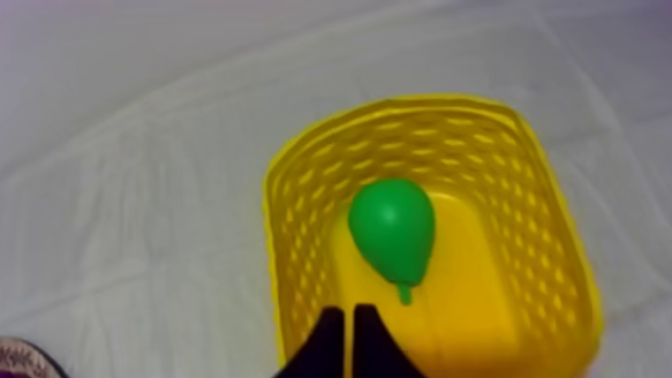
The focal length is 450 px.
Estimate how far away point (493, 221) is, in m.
0.351
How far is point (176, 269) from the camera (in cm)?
37.0
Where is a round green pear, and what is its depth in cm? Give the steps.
Location: (391, 220)
Endpoints: (363, 188), (426, 262)
Span in the image = sqrt((426 - 363)**2 + (262 - 188)**2) = 97 px
Actual span ~ 7.0 cm
Distance = focal length * actual span / span in the image = 450 * 7.0 / 97 = 32.5 cm
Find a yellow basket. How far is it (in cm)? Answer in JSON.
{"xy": [496, 330], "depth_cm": 32.1}
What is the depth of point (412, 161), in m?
0.352
